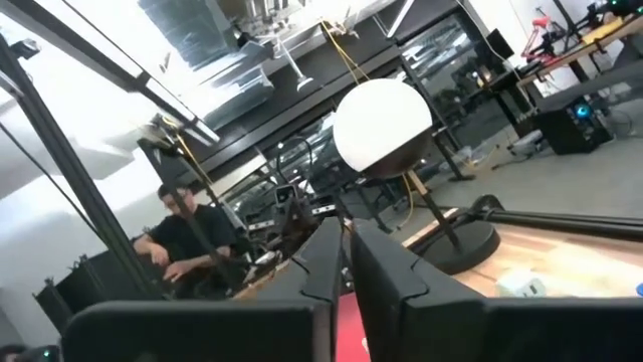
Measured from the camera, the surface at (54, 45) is 2.41 metres away.
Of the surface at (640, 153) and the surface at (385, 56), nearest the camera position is the surface at (640, 153).
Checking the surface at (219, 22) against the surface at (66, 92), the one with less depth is the surface at (66, 92).
